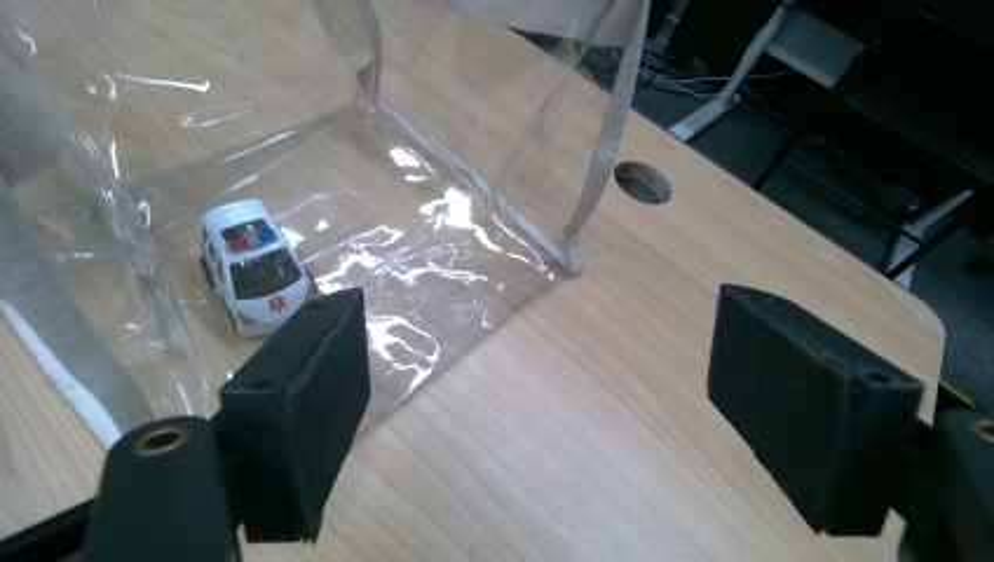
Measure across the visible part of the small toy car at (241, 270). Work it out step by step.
Real span ≈ 4.2 cm
Opposite edges: (214, 287), (286, 244)
Apparent span = √((286 − 214)² + (287 − 244)²) = 84 px
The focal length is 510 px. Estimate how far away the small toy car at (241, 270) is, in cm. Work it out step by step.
Distance from the camera = focal length × real span / apparent span = 510 × 4.2 / 84 = 25.5 cm
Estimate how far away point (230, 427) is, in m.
0.07
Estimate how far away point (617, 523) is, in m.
0.24
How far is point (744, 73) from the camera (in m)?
1.75
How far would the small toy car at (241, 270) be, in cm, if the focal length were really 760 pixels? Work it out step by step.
Distance from the camera = focal length × real span / apparent span = 760 × 4.2 / 84 = 38.0 cm
